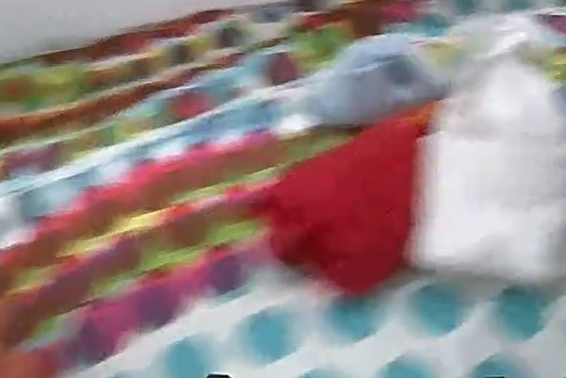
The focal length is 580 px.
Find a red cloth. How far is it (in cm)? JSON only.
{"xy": [356, 205], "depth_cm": 21.4}
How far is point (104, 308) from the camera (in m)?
0.240
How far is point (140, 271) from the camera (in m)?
0.252
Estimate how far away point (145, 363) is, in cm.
22.2
